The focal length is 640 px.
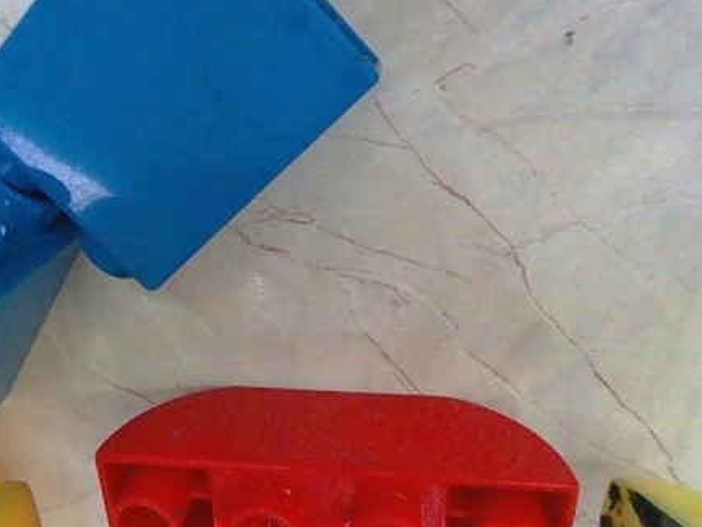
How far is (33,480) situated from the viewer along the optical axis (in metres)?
0.11

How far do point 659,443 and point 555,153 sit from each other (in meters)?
0.05

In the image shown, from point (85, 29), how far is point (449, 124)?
0.147 ft

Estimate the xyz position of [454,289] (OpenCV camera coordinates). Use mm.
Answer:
(15, 4, 91)

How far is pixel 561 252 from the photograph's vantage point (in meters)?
0.09

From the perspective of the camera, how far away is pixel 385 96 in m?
0.08

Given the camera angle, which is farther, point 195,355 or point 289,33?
point 195,355

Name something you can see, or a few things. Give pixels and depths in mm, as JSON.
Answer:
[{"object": "rounded red brick", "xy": [342, 521], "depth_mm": 84}]

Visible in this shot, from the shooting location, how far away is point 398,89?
0.08 meters

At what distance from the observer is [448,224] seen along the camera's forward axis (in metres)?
0.09

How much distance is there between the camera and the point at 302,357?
97mm

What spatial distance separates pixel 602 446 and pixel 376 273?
1.76 inches

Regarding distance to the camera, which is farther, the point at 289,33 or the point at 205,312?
the point at 205,312

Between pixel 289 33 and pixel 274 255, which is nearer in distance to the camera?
pixel 289 33

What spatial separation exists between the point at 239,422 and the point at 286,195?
0.03 m

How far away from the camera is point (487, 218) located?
87 mm

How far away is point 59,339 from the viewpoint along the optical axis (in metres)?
0.10

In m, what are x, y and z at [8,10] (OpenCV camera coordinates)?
(-0.045, -0.033, 0.081)
